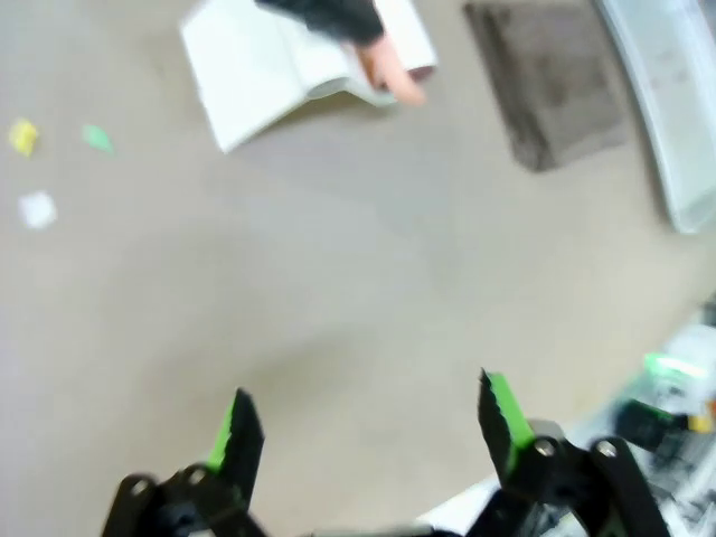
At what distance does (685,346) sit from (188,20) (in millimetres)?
889

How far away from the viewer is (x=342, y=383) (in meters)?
0.290

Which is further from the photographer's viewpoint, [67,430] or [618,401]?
[618,401]

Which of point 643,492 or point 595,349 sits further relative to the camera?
point 595,349

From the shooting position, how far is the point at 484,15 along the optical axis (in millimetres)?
283

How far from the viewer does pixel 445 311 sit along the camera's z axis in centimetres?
31.0

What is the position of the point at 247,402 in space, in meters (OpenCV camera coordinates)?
(-0.042, 0.040, 0.135)

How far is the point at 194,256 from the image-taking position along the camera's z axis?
0.248m

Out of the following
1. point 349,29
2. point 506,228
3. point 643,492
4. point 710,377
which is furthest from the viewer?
point 710,377

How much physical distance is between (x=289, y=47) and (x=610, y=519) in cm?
22.2

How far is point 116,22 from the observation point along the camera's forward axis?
207 millimetres

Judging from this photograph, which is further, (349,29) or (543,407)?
(543,407)

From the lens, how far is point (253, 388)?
27.0cm

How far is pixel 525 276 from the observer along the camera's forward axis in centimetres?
33.2

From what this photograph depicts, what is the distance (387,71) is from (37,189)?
0.797 ft

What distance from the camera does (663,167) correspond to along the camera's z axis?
362 mm

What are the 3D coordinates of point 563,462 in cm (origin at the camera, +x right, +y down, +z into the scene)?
(5.2, 4.6, 9.1)

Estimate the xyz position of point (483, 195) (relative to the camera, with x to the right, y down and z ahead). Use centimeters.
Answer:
(9.5, -7.5, 30.9)

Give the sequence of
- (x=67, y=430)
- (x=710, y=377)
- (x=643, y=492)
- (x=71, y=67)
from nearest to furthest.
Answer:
(x=643, y=492), (x=71, y=67), (x=67, y=430), (x=710, y=377)

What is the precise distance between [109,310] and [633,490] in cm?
28.5

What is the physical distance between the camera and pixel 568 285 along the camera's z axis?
1.152ft

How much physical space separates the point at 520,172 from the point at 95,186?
32.7 centimetres

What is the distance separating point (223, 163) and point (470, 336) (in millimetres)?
228
